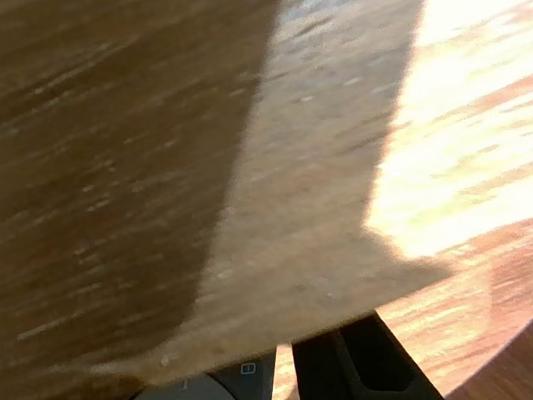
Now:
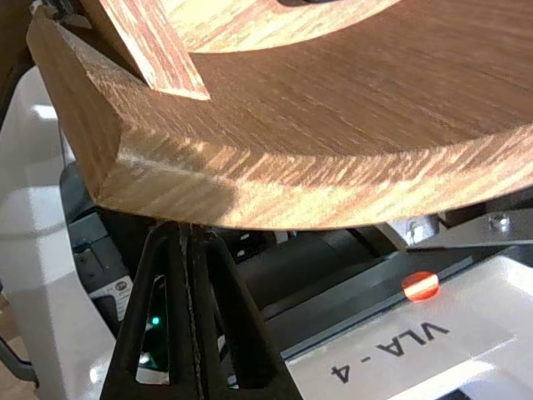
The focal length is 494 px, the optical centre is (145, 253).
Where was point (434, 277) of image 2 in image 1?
out of view
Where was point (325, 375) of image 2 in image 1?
out of view
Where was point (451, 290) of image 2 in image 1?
out of view
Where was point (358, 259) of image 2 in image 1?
out of view
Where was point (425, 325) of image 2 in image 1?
out of view
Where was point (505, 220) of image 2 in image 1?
out of view
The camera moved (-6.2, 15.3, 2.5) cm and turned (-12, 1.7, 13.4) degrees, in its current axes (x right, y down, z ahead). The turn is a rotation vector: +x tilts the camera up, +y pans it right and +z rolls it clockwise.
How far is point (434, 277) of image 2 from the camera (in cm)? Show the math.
Same point in image 1: out of view, so can't triangulate
Depth by eye: about 28.3 cm
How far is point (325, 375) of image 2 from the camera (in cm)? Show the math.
Same point in image 1: out of view, so can't triangulate
Depth by eye: about 26.5 cm
